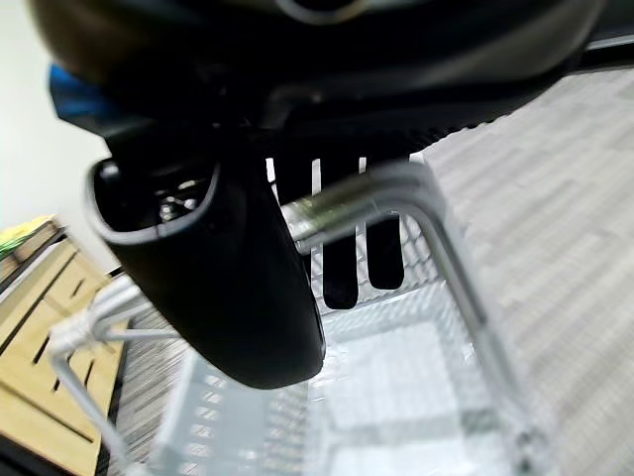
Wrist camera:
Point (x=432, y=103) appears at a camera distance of 5.4 cm.
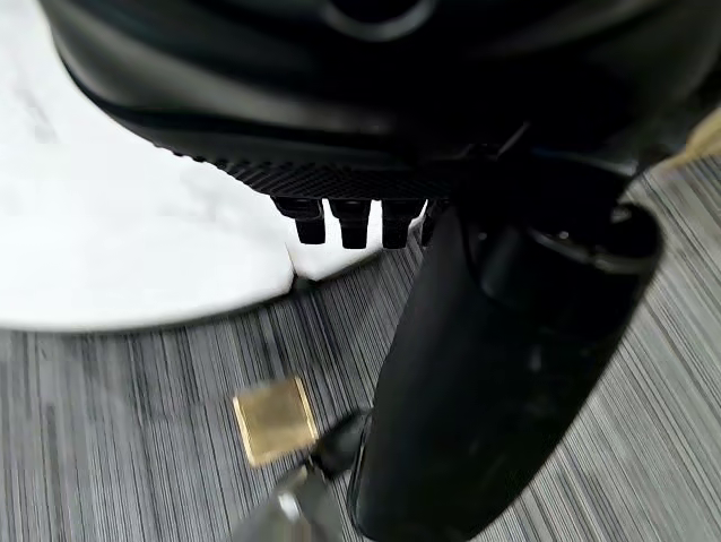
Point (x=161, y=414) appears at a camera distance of 62.3 cm.
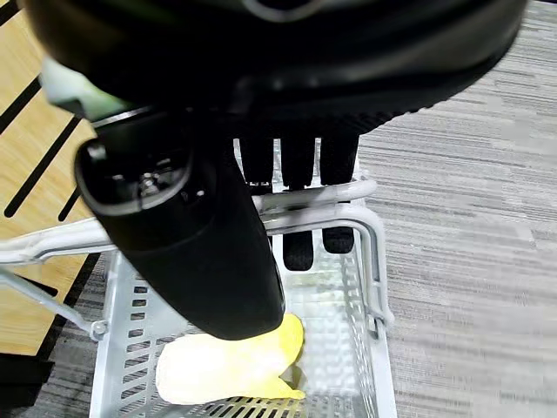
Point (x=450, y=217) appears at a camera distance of 70.9 cm.
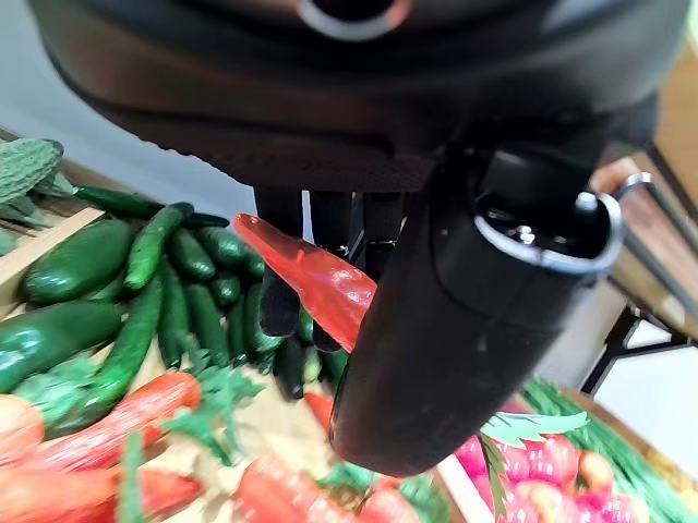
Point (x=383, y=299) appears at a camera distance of 6.8 cm.
